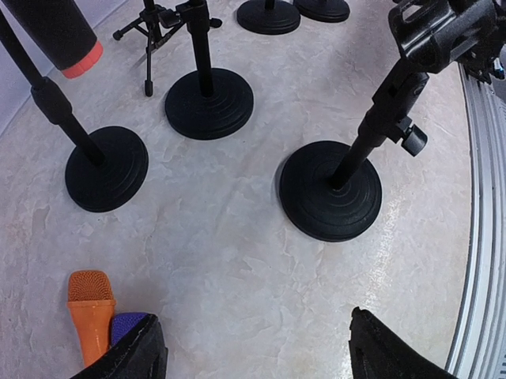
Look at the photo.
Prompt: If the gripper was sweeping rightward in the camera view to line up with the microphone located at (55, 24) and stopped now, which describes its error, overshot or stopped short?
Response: Overshot.

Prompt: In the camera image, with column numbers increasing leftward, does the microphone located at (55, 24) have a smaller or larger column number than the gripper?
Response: Larger.

